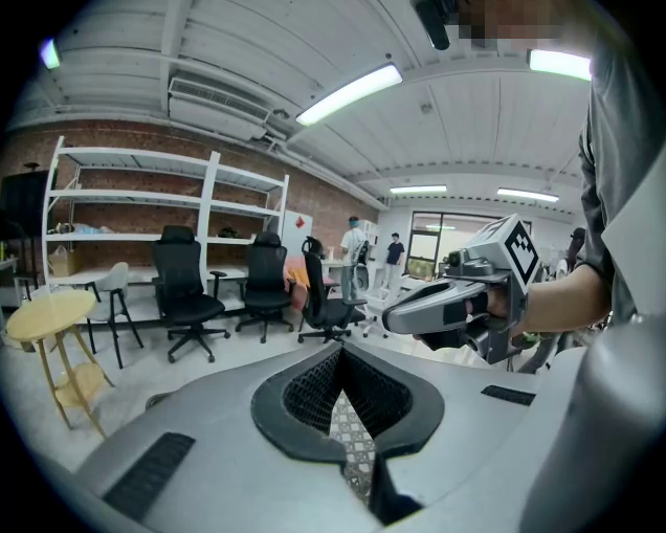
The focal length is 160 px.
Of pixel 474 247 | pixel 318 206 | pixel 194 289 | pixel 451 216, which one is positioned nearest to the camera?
pixel 474 247

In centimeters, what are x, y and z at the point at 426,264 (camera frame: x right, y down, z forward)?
(285.3, -6.4, 438.9)

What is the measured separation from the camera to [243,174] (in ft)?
5.289

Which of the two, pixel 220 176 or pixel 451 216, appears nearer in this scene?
pixel 220 176

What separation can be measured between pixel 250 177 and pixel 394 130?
6.757 ft

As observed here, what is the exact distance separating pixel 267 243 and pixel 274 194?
44.24 inches

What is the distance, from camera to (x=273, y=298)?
1663 millimetres

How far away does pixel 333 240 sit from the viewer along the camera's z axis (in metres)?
3.809

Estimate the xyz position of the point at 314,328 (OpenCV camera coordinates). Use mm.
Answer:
(-175, 585, 1435)

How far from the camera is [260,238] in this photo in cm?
183.5

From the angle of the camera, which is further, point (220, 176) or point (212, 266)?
point (212, 266)

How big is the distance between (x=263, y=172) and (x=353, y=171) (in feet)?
6.593

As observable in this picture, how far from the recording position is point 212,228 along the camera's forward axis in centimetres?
196.7

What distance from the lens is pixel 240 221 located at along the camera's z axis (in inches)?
88.06

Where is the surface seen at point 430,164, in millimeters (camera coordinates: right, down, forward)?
(1792, -1882, 2329)

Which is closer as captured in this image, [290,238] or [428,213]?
[290,238]

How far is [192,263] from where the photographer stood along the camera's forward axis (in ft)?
4.313

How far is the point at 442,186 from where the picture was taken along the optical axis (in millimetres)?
2453

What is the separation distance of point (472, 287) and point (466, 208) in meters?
5.119

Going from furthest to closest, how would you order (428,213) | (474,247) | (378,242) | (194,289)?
1. (378,242)
2. (428,213)
3. (194,289)
4. (474,247)

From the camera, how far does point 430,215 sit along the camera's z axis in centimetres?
418.3

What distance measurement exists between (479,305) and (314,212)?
11.207ft

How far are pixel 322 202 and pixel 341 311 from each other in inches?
106.45
